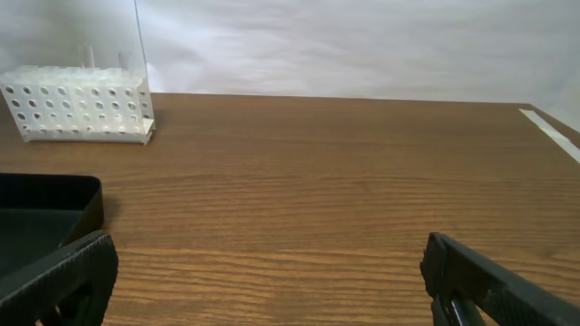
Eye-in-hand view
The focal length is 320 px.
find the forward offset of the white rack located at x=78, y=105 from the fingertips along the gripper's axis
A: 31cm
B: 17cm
A: 31cm
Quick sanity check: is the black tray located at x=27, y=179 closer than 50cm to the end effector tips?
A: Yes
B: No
A: Yes
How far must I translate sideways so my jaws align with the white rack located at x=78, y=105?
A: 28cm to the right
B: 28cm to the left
B: 28cm to the left
